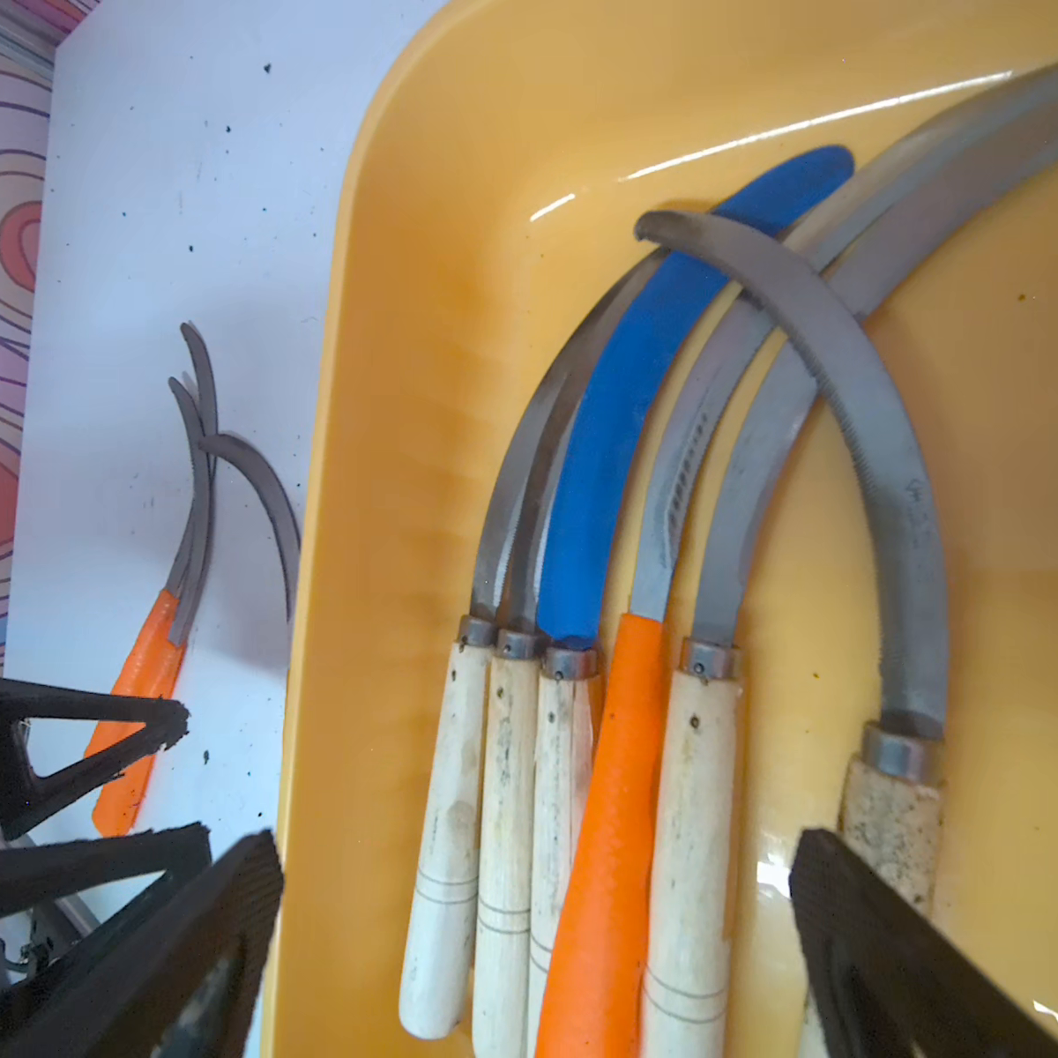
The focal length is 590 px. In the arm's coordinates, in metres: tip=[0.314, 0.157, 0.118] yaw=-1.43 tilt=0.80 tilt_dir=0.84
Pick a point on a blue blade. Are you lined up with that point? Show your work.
Blue blade: at (800, 182)
Where the gripper would land if lowered straight down: (710, 760)
Offset right in the picture ≈ 0.028 m
Offset up in the picture ≈ 0.155 m
Picture right, in the arm's axes = (cos(yaw), sin(yaw)) = (cos(-1.43), sin(-1.43)) = (0.140, -0.990)
Picture up, in the arm's axes = (-sin(yaw), cos(yaw)) = (0.990, 0.140)
Move = offset right × picture right + offset up × picture up = 0.028 × (0.140, -0.990) + 0.155 × (0.990, 0.140) = (0.157, -0.006) m
New position = tip + move = (0.314, 0.157) + (0.157, -0.006) = (0.471, 0.151) m
Length of the move = √(0.157² + (-0.006)²) = 0.157 m
Lined up (within 0.02 m)? 0.157 ≥ 0.02, so no
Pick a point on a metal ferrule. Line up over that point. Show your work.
Metal ferrule: at (906, 758)
Where the gripper would land if lowered straight down: (710, 760)
Offset right in the picture ≈ 0.046 m
Offset up in the picture ≈ 0.006 m
Picture right, in the arm's axes = (cos(yaw), sin(yaw)) = (cos(-1.43), sin(-1.43)) = (0.140, -0.990)
Picture up, in the arm's axes = (-sin(yaw), cos(yaw)) = (0.990, 0.140)
Move = offset right × picture right + offset up × picture up = 0.046 × (0.140, -0.990) + 0.006 × (0.990, 0.140) = (0.012, -0.045) m
New position = tip + move = (0.314, 0.157) + (0.012, -0.045) = (0.326, 0.112) m
Length of the move = √(0.012² + (-0.045)²) = 0.047 m
Lined up already (within 0.02 m)? 0.047 ≥ 0.02, so no
